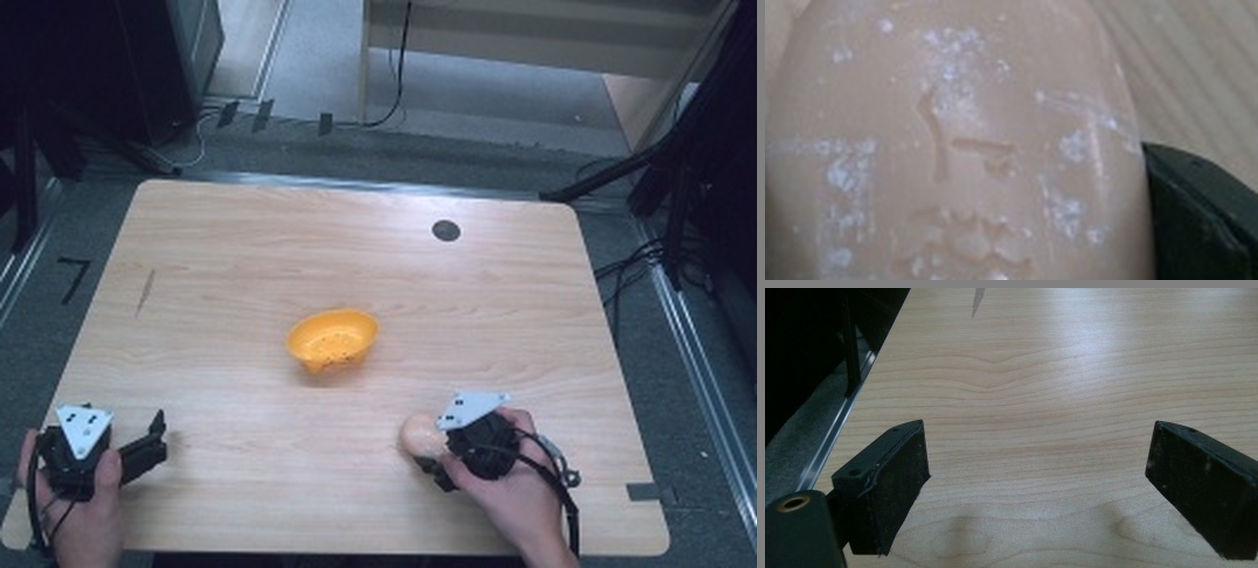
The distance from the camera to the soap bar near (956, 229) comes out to 7.0 cm.
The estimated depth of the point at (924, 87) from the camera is 7.5 cm.
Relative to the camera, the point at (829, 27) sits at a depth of 7.9 cm.
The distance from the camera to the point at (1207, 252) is 7.8 cm.
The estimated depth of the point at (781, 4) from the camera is 12.6 cm.
